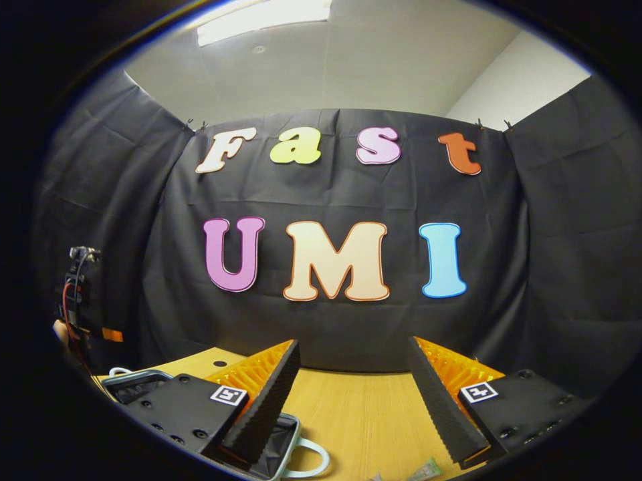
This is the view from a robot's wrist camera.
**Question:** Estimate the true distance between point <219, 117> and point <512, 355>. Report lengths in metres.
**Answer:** 3.623

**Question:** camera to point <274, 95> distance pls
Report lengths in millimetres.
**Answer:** 1802

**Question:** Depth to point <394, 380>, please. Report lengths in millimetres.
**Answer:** 568

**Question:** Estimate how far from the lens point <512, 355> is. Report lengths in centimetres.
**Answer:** 54.8

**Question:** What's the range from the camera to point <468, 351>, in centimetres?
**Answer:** 60.9

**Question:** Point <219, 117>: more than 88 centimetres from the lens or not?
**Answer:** yes

